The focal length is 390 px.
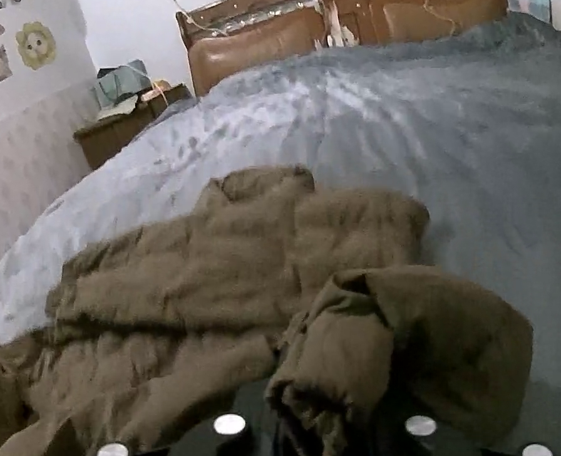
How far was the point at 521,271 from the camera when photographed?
31.7 centimetres

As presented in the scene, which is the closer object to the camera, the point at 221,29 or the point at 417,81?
the point at 417,81

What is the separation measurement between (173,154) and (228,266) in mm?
801

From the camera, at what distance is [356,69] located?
1.40m

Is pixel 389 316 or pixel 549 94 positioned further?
pixel 549 94

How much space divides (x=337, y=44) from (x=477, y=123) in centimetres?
137.3

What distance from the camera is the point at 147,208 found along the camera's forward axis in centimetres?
77.7

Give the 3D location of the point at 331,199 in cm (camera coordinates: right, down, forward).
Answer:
(5.6, -3.1, 42.2)

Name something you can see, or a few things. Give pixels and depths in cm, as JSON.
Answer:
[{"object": "wooden headboard", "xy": [347, 15], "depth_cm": 176.0}]

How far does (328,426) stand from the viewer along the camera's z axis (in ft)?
0.24

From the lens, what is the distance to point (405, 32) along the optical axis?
5.472ft

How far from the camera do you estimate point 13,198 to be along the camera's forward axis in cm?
161.4

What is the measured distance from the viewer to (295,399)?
0.08 meters

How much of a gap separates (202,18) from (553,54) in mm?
1826

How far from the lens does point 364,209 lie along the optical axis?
0.40 metres

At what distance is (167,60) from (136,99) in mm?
398

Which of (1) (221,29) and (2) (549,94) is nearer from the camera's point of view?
(2) (549,94)

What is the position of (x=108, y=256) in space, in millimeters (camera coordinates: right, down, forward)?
(-229, 35, 476)
